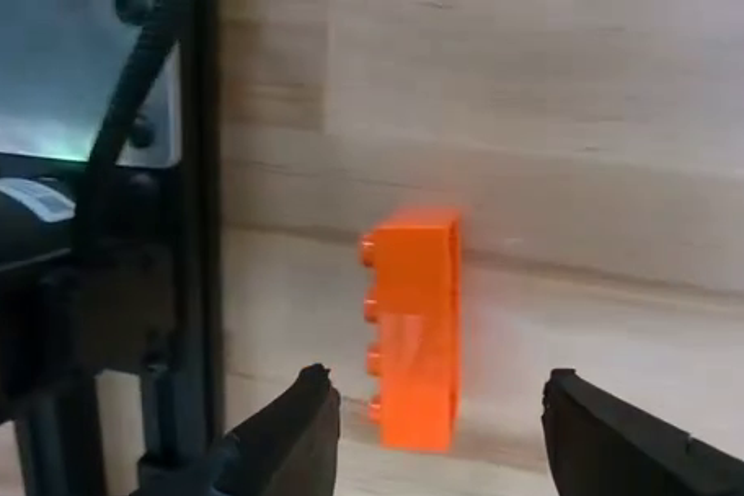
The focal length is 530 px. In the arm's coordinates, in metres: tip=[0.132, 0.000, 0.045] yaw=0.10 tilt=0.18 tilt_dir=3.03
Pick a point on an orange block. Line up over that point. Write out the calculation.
Orange block: pixel (410, 250)
Where the gripper would land: (454, 335)
Error right in the picture ≈ -0.012 m
Error up in the picture ≈ 0.022 m
Picture right, in the arm's axes = (cos(yaw), sin(yaw)) = (cos(0.10), sin(0.10)) = (0.995, 0.100)
Picture up, in the arm's axes = (-sin(yaw), cos(yaw)) = (-0.100, 0.995)
Move = error right × picture right + error up × picture up = -0.012 × (0.995, 0.100) + 0.022 × (-0.100, 0.995) = (-0.014, 0.021) m
New position = tip + move = (0.132, 0.000) + (-0.014, 0.021) = (0.118, 0.021) m
Distance to move = √((-0.014)² + 0.021²) = 0.025 m
Lined up to begin with (within 0.02 m)? 0.025 ≥ 0.02, so no
